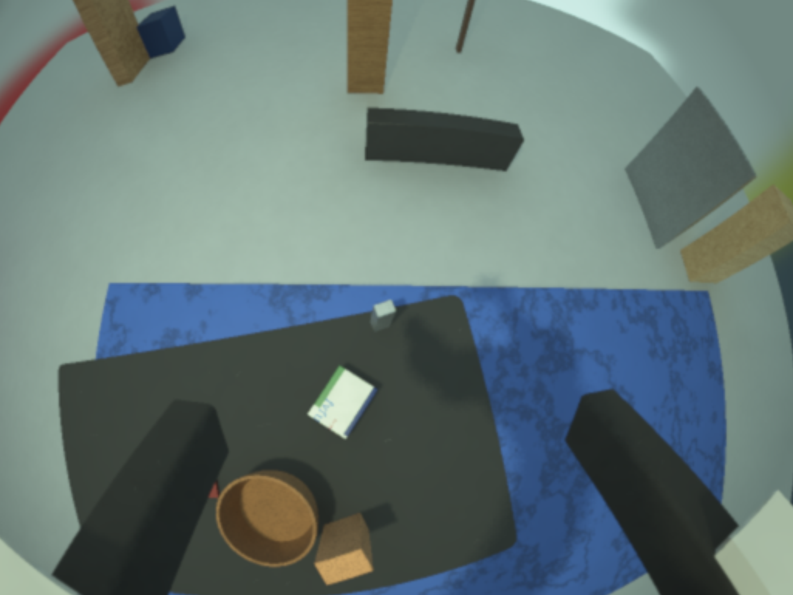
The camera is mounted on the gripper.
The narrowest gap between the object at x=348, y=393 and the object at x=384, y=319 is 6.2 centimetres.
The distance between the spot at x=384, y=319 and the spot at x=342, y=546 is 25.2 centimetres.
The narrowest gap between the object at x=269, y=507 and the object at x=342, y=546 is 0.6 centimetres.
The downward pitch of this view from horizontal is 70°.
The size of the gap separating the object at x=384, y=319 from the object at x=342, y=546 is 23.6 centimetres.
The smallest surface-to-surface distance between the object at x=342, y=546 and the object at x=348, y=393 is 10.3 centimetres.
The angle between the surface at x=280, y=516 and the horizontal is 0°.
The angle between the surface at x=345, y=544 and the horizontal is 90°.
